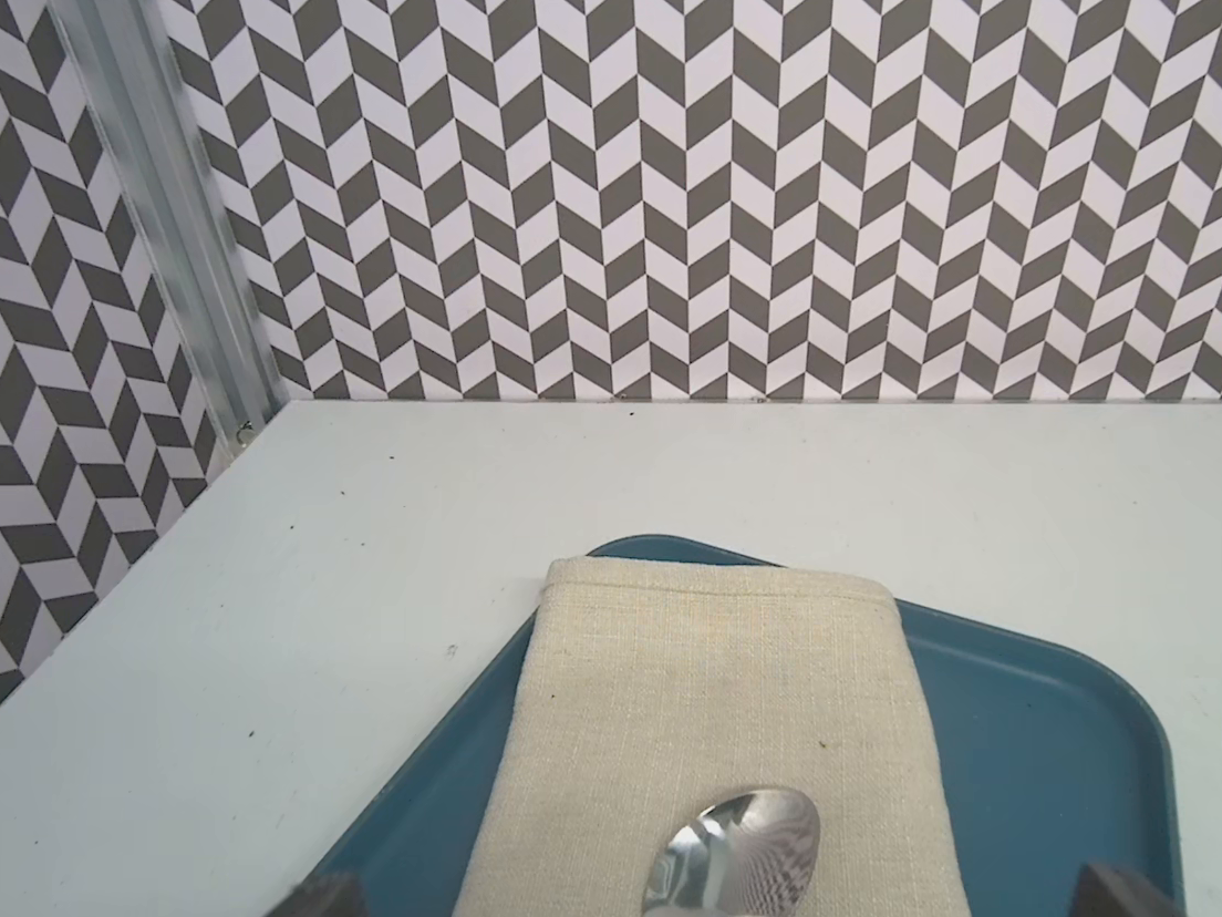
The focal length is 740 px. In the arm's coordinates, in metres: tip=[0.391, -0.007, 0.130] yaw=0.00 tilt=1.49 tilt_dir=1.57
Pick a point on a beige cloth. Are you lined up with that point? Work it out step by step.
Beige cloth: pixel (704, 677)
Going straight down, the gripper lands: below the picture
Offset right in the picture ≈ 0.012 m
Offset up in the picture ≈ 0.128 m
Picture right, in the arm's axes = (cos(yaw), sin(yaw)) = (cos(0.00), sin(0.00)) = (1.000, 0.000)
Picture up, in the arm's axes = (-sin(yaw), cos(yaw)) = (0.000, 1.000)
Move = offset right × picture right + offset up × picture up = 0.012 × (1.000, 0.000) + 0.128 × (0.000, 1.000) = (0.012, 0.128) m
New position = tip + move = (0.391, -0.007) + (0.012, 0.128) = (0.403, 0.121) m
Length of the move = √(0.012² + 0.128²) = 0.129 m
Lined up (within 0.02 m)? 0.129 ≥ 0.02, so no
